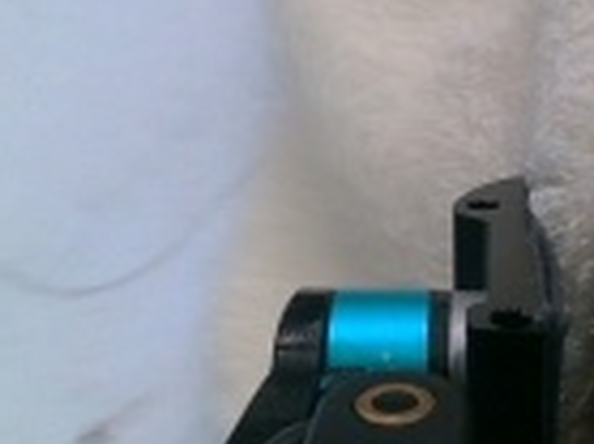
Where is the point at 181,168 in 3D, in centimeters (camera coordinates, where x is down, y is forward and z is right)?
(-1.3, 22.7, -2.6)

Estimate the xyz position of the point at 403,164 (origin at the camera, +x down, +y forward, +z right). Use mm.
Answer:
(-11, 171, 20)

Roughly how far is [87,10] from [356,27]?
0.364 feet

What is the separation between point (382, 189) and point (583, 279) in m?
0.077

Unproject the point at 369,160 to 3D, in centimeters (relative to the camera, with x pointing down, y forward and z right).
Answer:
(-1.2, 17.7, 1.4)

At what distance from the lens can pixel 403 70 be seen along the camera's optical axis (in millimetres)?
176

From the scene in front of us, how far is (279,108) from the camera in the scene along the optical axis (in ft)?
0.754

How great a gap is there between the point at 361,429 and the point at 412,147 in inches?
4.19

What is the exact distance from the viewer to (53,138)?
0.807ft

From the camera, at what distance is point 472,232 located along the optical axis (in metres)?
0.104

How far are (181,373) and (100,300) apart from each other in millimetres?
29

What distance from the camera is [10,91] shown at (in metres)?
0.260

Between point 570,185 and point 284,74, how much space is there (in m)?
0.137

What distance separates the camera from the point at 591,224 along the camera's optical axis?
0.103 m

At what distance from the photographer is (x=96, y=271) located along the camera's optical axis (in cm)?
21.7

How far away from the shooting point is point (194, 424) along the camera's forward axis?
18.7 centimetres

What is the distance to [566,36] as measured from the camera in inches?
4.73
